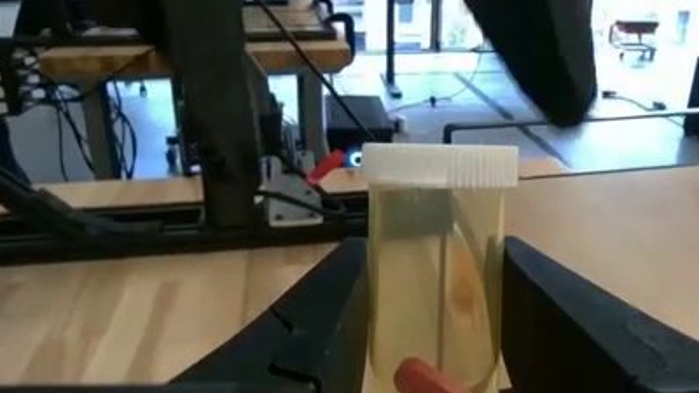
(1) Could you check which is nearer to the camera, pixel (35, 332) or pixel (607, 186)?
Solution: pixel (607, 186)
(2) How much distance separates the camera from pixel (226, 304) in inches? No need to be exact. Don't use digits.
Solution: eighteen inches
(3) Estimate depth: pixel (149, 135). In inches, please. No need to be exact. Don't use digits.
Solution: one hundred twelve inches
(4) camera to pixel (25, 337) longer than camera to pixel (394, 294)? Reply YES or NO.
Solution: YES
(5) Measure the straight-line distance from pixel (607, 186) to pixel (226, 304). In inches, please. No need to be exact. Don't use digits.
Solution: twelve inches
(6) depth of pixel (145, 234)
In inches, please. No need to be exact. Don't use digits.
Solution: twenty-one inches
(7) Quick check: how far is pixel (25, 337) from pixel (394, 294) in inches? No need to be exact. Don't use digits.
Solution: sixteen inches
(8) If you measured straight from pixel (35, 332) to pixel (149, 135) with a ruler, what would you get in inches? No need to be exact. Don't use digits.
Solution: one hundred one inches
